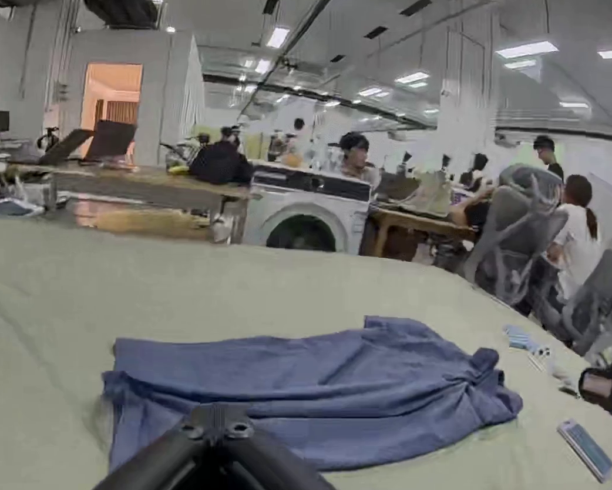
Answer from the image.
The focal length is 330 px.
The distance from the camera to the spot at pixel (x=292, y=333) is 61 cm.
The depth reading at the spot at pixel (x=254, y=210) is 150 cm.
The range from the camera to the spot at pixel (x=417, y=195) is 189 cm.
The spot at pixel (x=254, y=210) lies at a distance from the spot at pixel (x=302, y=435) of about 122 cm.
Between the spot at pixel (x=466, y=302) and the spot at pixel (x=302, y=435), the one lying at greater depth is the spot at pixel (x=466, y=302).
